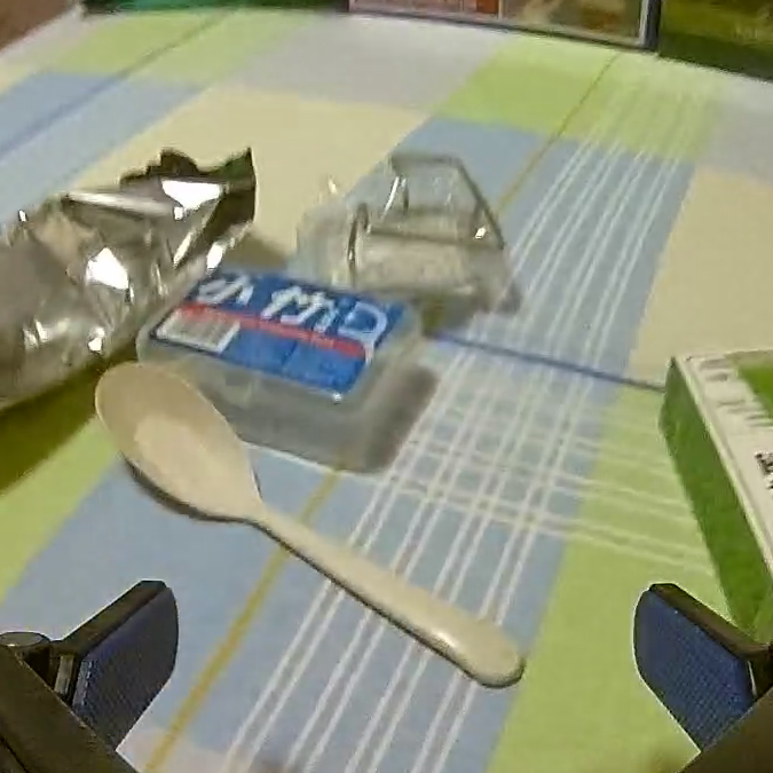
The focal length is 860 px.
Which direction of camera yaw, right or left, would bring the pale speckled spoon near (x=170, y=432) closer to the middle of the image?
left
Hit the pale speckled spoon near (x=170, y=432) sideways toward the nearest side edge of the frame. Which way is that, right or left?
left
